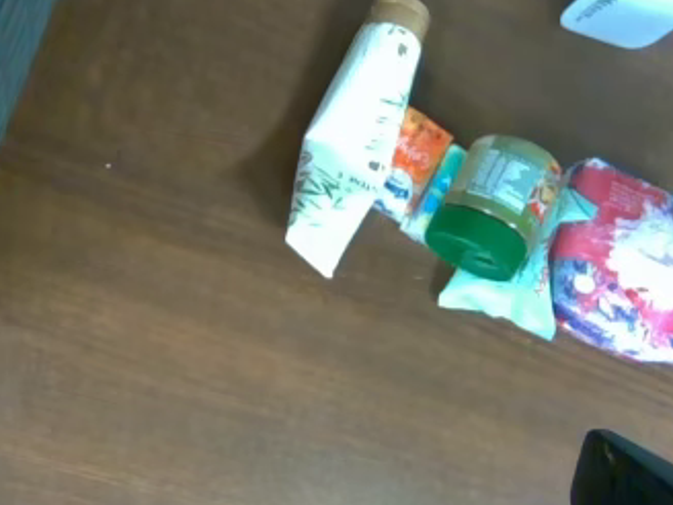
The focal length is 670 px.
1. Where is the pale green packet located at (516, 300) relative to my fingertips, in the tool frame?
right: 19.2 centimetres, down: 18.1 centimetres and forward: 34.2 centimetres
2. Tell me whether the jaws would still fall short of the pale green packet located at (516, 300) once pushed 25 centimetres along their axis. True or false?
true
